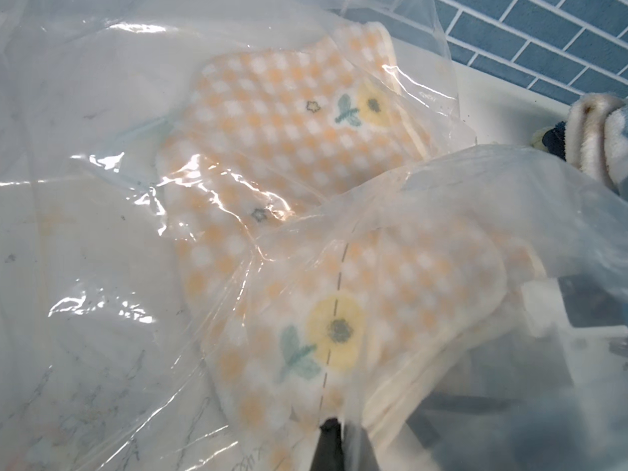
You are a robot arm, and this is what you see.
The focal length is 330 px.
Query: Could you tell me how far apart the blanket @ (287, 128) and point (278, 90) really are?
Result: The distance from the blanket @ (287, 128) to point (278, 90) is 1.6 inches.
Query: In three-dimensional space, how far apart are point (252, 140) and point (584, 114)?
Result: The real-world distance between point (252, 140) and point (584, 114) is approximately 12.6 inches.
Query: Need depth of the blanket @ (287, 128) from the camera.
Result: The blanket @ (287, 128) has a depth from the camera of 11.7 inches.
Query: What's the depth of the bag @ (80, 101) in this frame?
Result: The distance between the lens and the bag @ (80, 101) is 10.4 inches.
Query: does the camera sit more than 5 inches from point (252, 140)
Result: Yes.
